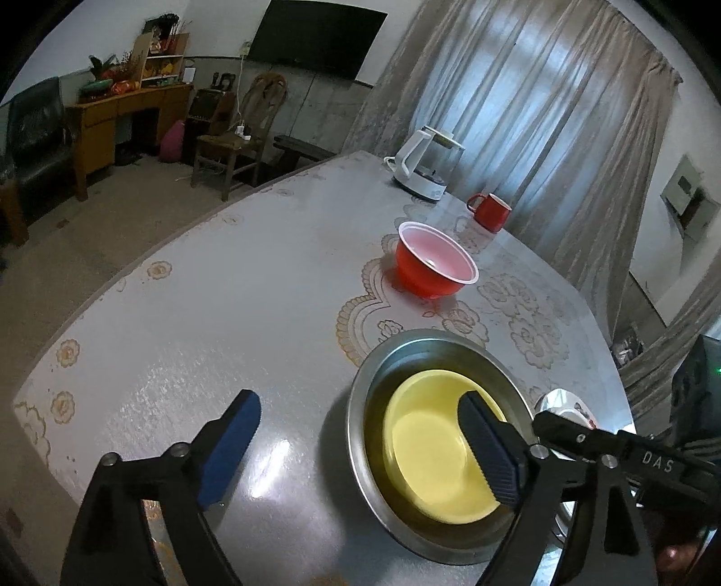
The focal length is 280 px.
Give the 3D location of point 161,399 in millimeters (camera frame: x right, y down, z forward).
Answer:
(-132, 56, 144)

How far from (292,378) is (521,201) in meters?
1.906

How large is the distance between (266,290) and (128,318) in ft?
0.429

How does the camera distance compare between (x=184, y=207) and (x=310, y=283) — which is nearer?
(x=310, y=283)

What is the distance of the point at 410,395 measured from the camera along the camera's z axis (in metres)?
0.188

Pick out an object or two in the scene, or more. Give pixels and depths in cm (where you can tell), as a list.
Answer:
- red mug (490, 211): 64.2 cm
- white kettle (426, 165): 56.3 cm
- red bowl (435, 262)
- counter (203, 293): 21.3 cm

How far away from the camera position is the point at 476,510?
0.439 ft

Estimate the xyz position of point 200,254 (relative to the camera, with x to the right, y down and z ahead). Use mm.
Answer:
(-159, -61, 241)

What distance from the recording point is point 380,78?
1.302 meters

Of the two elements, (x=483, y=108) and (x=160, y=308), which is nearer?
(x=160, y=308)

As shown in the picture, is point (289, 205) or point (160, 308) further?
point (289, 205)

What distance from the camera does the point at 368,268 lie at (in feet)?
1.077

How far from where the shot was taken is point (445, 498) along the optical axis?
16.3 centimetres

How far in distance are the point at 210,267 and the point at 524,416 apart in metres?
0.315

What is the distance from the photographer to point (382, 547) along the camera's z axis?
13.4 centimetres

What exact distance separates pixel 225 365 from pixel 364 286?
0.560ft

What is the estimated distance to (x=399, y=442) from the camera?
18.5 cm

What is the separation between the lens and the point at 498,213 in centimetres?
63.5
